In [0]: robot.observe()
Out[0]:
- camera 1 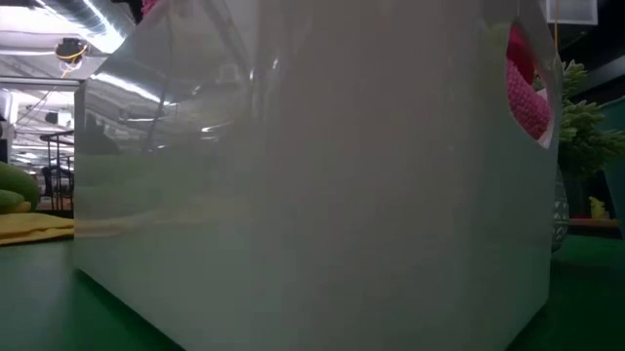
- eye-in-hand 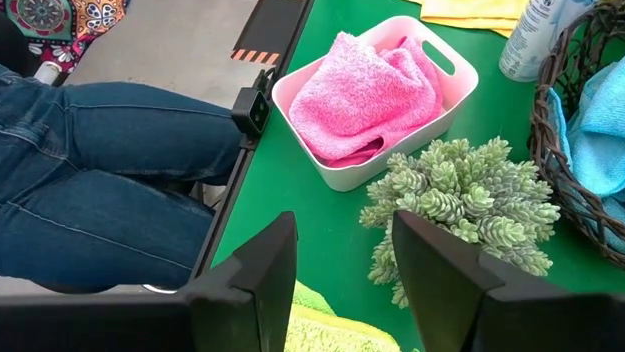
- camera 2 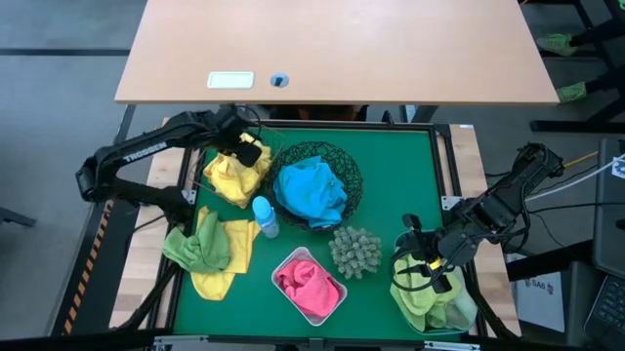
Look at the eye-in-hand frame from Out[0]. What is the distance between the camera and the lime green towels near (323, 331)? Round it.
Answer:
19 centimeters
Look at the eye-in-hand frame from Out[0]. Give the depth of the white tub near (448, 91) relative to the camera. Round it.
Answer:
37 centimeters
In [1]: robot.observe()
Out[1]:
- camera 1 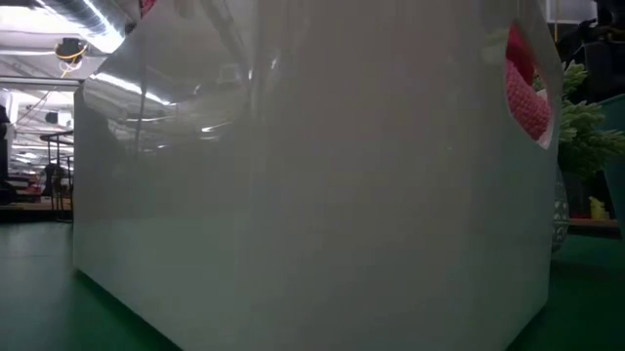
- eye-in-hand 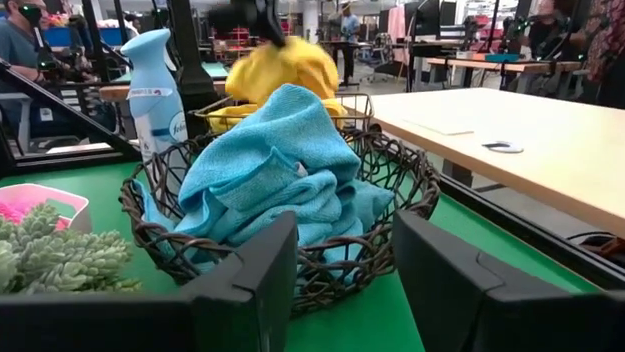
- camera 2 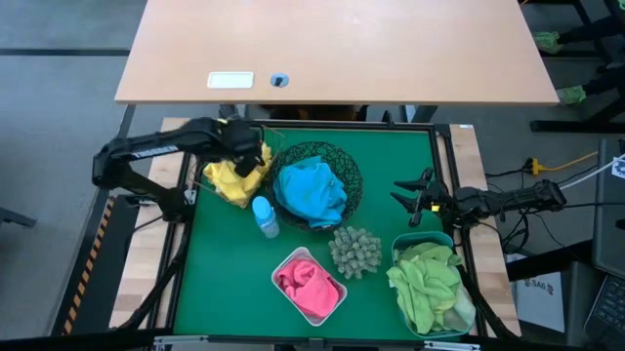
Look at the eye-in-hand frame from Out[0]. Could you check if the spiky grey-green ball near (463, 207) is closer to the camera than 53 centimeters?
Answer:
yes
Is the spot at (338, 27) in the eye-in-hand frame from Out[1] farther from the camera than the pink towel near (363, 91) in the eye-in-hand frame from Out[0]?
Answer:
yes
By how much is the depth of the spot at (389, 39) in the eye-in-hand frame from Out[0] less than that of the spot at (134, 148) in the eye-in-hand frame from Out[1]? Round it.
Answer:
31 centimeters
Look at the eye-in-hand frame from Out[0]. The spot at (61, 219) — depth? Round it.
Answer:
51 centimeters
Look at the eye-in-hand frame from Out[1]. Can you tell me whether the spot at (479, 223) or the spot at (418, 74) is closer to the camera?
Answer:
the spot at (479, 223)
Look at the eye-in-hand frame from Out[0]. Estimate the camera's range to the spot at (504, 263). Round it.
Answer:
7 centimeters
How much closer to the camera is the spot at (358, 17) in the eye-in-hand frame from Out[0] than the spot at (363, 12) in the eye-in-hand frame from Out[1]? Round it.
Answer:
456 centimeters
